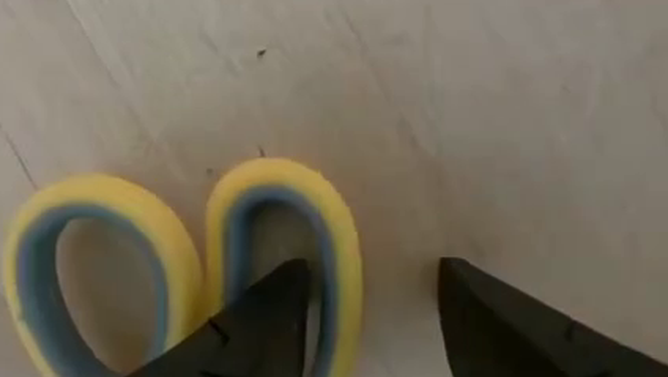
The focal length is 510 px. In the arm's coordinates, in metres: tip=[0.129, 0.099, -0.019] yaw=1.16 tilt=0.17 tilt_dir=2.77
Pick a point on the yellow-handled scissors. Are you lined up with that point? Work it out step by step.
Yellow-handled scissors: pixel (192, 275)
Going straight down, the gripper lands at: (370, 275)
Gap right in the picture ≈ -0.034 m
Gap up in the picture ≈ 0.006 m
Picture right, in the arm's axes = (cos(yaw), sin(yaw)) = (cos(1.16), sin(1.16)) = (0.399, 0.917)
Picture up, in the arm's axes = (-sin(yaw), cos(yaw)) = (-0.917, 0.399)
Move = gap right × picture right + gap up × picture up = -0.034 × (0.399, 0.917) + 0.006 × (-0.917, 0.399) = (-0.019, -0.029) m
Goal = tip + move = (0.129, 0.099) + (-0.019, -0.029) = (0.110, 0.070) m
Length of the move = √((-0.019)² + (-0.029)²) = 0.035 m
Lined up (within 0.02 m)? 0.035 ≥ 0.02, so no
